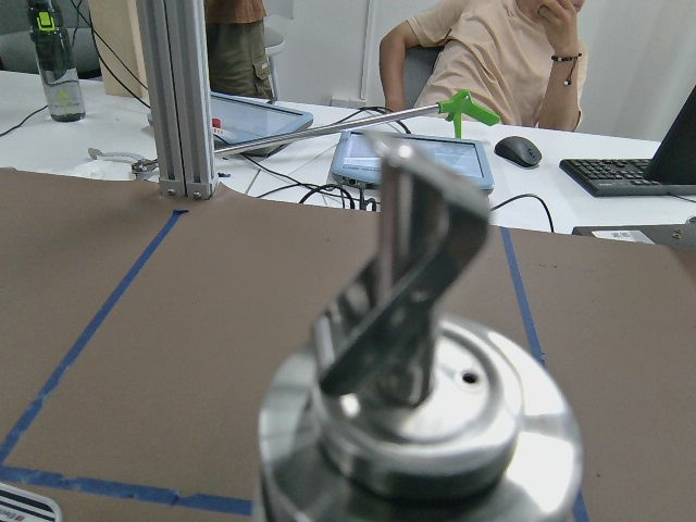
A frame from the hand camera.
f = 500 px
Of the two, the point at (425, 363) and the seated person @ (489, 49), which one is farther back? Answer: seated person @ (489, 49)
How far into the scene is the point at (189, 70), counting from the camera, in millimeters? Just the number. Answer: 536
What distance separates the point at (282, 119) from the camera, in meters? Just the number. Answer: 1.096
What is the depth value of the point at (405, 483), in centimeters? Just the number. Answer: 15.0
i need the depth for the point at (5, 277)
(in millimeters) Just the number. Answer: 490
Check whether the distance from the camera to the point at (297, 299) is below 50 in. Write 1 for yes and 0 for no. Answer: 1
